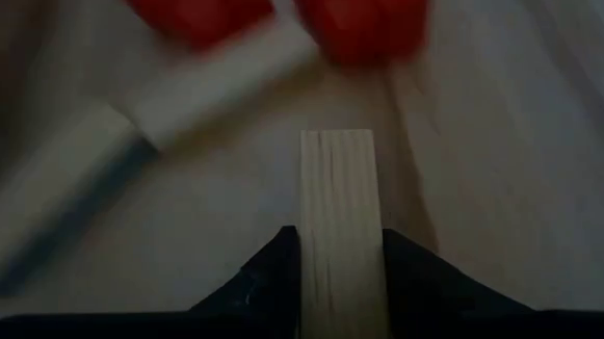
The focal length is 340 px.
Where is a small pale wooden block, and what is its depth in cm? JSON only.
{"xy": [345, 334], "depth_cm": 8.4}
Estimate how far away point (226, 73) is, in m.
0.143
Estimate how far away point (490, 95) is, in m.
0.139
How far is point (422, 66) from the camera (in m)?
0.149
